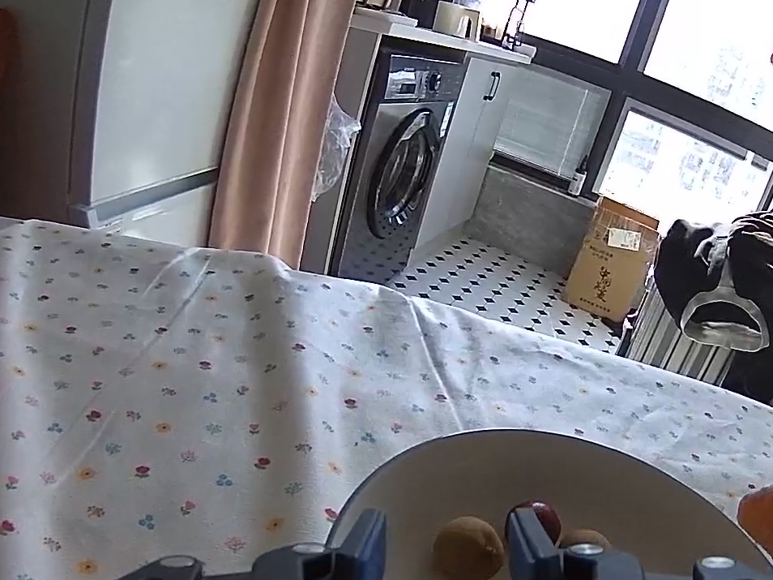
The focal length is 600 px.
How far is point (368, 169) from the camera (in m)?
1.583
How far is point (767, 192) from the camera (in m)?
2.331
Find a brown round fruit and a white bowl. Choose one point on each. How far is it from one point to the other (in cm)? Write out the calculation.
Brown round fruit: pixel (469, 547), depth ≈ 23.8 cm
White bowl: pixel (457, 460), depth ≈ 25.6 cm
Gap in the image plane ≈ 3.4 cm
Depth gap = 25.6 - 23.8 = 1.8 cm
Distance = √(gap in the image plane² + depth gap²) = √(3.4² + 1.8²) = 3.8 cm
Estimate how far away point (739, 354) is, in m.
1.133
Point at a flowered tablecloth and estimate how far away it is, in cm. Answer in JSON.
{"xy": [133, 407], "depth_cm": 27.0}
